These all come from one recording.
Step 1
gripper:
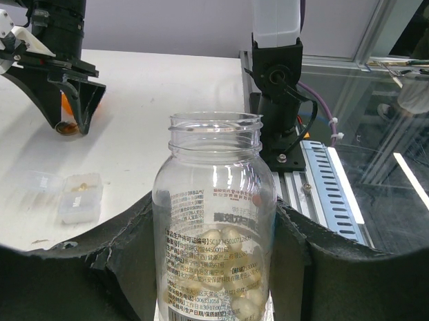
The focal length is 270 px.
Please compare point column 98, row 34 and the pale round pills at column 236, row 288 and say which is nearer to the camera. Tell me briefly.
the pale round pills at column 236, row 288
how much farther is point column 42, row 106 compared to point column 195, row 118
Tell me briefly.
Around 27.7 cm deeper.
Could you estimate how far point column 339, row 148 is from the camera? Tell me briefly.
Roughly 43.0 cm.
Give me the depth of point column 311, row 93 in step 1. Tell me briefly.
Estimated at 53.6 cm.
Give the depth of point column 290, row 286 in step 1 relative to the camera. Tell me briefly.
I'd estimate 8.6 cm.
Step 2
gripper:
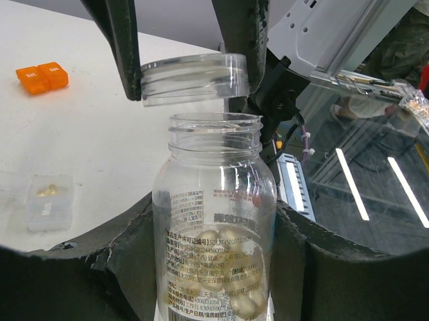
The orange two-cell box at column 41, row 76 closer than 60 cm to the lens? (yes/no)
Yes.
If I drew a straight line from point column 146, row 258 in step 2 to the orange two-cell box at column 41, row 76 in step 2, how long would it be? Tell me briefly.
Roughly 39.4 cm in a straight line.
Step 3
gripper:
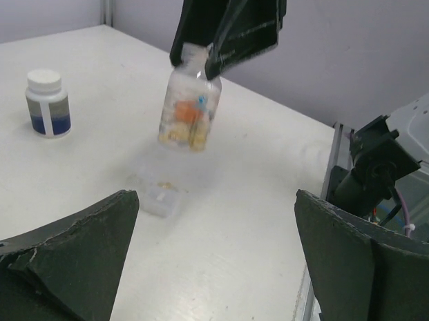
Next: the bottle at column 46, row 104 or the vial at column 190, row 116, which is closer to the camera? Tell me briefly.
The vial sits closer.
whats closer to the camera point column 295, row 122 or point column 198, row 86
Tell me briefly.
Point column 198, row 86, by the look of it.
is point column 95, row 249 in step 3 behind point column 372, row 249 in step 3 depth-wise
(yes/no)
Yes.
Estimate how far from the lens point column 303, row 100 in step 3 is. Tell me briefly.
Its depth is about 70.3 cm.
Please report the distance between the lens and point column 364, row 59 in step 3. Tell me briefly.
Its depth is about 60.3 cm.
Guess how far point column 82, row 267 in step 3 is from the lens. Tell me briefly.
Roughly 9.2 cm.
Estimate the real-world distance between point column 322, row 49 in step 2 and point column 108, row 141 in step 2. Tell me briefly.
Roughly 29.9 cm in a straight line.
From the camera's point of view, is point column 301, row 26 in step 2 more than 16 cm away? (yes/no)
Yes.
